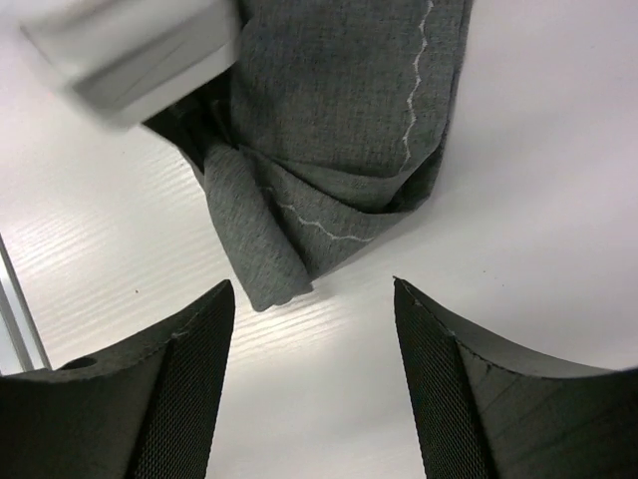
Q: I need to know which of the point at [108, 138] and the point at [566, 410] is farther from the camera.
A: point at [108, 138]
Q: Which is closer: the point at [194, 465], the point at [365, 430]?
A: point at [194, 465]
Q: How far back from the lens is the point at [633, 333]? [cm] Digits only.
A: 22.5
Q: Less than 5 centimeters between the lens and the point at [183, 429]? Answer yes or no.
A: no
